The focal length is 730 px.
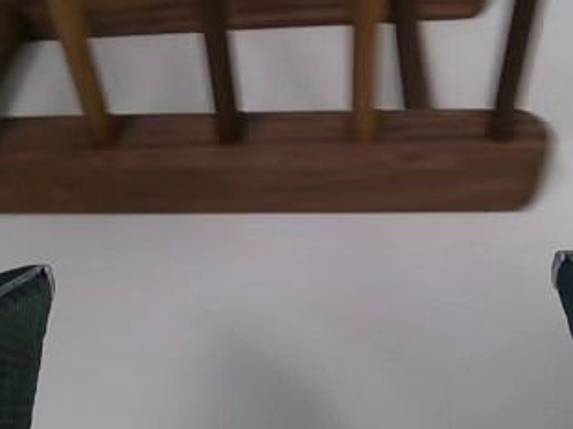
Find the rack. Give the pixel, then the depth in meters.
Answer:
(192, 146), 0.208 meters

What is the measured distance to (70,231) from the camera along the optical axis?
215mm

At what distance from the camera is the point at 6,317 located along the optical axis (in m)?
0.08

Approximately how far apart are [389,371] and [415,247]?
41 mm

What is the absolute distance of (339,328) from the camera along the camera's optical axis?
181mm

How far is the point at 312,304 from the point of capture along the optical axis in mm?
187

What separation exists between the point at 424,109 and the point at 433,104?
3.2 cm

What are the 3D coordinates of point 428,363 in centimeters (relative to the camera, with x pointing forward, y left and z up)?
(17.0, -3.3, -3.5)

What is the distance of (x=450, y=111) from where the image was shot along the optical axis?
0.686 ft

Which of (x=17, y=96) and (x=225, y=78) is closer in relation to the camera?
(x=225, y=78)

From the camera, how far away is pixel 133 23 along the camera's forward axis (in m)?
0.29

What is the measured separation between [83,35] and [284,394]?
107 mm

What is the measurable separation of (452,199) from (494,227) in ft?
0.04

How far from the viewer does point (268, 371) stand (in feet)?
0.57

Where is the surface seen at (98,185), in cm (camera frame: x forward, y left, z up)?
(21.2, 5.6, 0.9)

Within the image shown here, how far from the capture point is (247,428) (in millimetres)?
164
